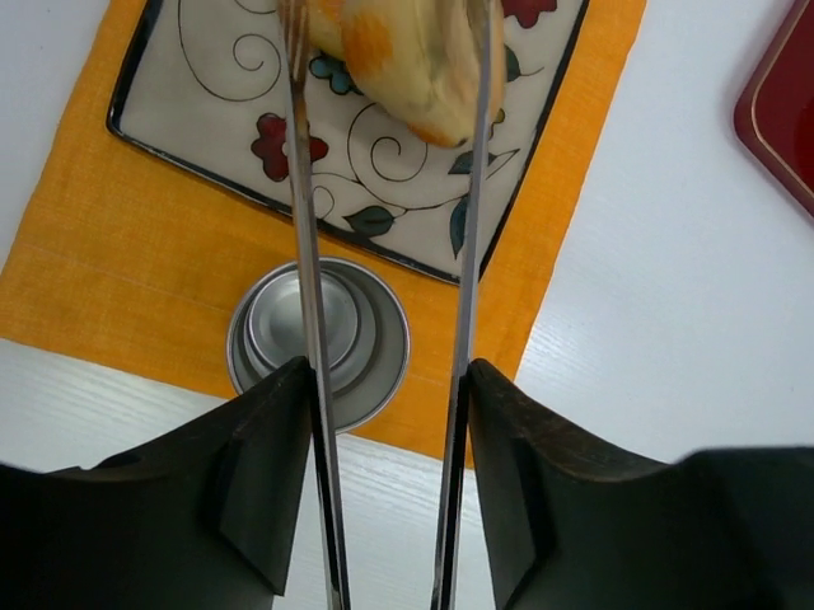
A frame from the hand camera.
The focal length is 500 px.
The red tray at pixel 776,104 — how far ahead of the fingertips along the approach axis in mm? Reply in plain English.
Looks like 269 millimeters.

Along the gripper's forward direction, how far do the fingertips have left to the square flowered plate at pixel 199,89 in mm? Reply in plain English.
161 millimeters forward.

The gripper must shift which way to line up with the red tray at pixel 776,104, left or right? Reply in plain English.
Right!

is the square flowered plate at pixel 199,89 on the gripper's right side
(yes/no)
No

